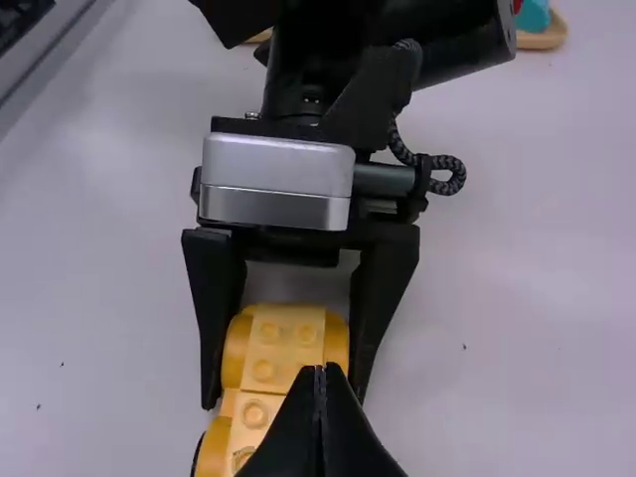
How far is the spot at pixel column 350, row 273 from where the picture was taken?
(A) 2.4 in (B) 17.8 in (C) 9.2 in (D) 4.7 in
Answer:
C
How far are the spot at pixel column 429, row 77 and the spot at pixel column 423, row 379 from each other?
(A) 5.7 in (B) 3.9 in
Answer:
A
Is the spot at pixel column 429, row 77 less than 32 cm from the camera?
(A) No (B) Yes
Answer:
B
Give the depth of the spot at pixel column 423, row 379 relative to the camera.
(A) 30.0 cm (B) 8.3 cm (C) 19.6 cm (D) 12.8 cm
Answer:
C
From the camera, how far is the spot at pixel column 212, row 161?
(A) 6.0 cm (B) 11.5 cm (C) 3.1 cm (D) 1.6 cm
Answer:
B
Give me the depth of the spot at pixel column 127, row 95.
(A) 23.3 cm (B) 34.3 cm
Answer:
B
